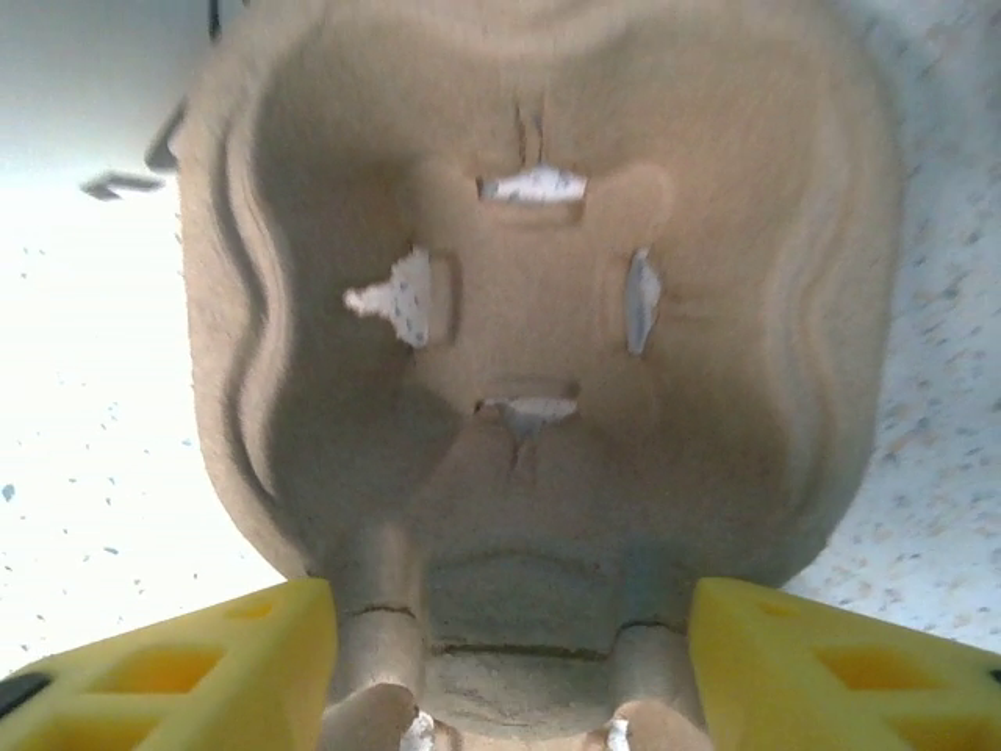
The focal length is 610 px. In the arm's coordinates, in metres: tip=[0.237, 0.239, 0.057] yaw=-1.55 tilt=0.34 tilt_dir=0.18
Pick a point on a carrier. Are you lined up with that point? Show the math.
Carrier: at (532, 235)
Going straight down, the gripper lands at: (512, 598)
Offset right in the image ≈ 0.003 m
Offset up in the image ≈ 0.060 m
Image right, in the arm's axes = (cos(yaw), sin(yaw)) = (cos(-1.55), sin(-1.55)) = (0.021, -1.000)
Image up, in the arm's axes = (-sin(yaw), cos(yaw)) = (1.000, 0.021)
Move = offset right * image right + offset up * image up = 0.003 * (0.021, -1.000) + 0.060 * (1.000, 0.021) = (0.060, -0.002) m
New position = tip + move = (0.237, 0.239) + (0.060, -0.002) = (0.297, 0.237) m
Length of the move = sqrt(0.060^2 + (-0.002)^2) = 0.060 m
Lined up (within 0.02 m)? 0.060 >= 0.02, so no
